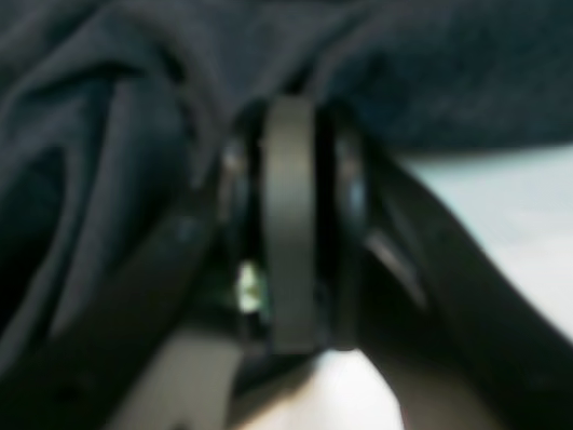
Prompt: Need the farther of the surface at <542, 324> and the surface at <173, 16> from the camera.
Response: surface at <173, 16>

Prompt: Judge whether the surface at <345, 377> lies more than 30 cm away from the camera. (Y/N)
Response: N

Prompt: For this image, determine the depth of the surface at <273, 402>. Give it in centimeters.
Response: 15.0

